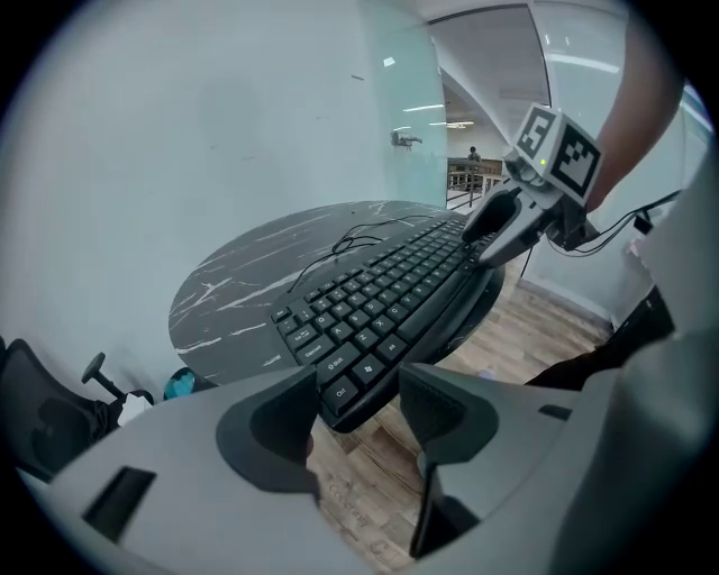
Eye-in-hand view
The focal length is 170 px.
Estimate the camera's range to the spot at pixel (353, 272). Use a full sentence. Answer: The estimated depth of the spot at pixel (353, 272) from the camera is 153 millimeters.
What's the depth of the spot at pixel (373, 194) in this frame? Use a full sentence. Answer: The distance between the lens and the spot at pixel (373, 194) is 975 millimeters.
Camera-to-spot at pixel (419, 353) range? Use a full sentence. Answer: The range from the camera to the spot at pixel (419, 353) is 110 millimeters.
